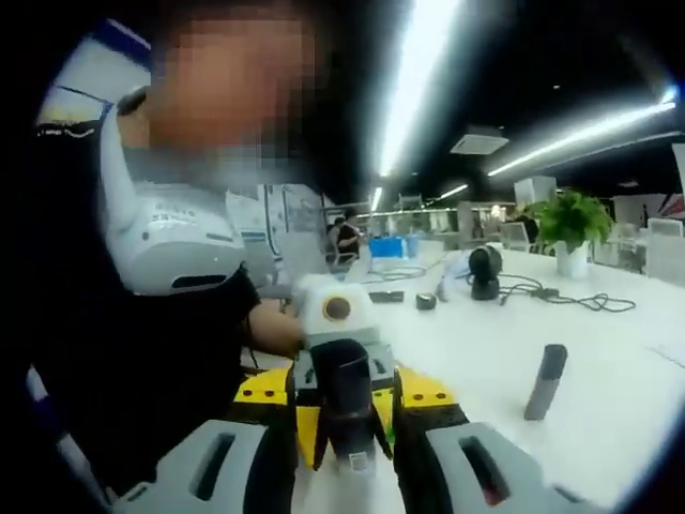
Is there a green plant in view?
Yes, there's a leafy green plant on the right.
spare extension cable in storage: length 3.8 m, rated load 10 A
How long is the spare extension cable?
The spare extension cable is 3.8 m long.
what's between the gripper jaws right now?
A dark, roughly cylindrical object
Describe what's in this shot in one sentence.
A wrist-view fisheye shot of an open office, with yellow and grey gripper jaws around a dark object over a white table and a person with a blurred face standing on the left.
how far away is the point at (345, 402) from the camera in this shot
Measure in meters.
It's about 0.10 meters away.
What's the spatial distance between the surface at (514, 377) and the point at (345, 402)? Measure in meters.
Estimated: 0.24 meters.
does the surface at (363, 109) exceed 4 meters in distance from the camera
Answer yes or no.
no
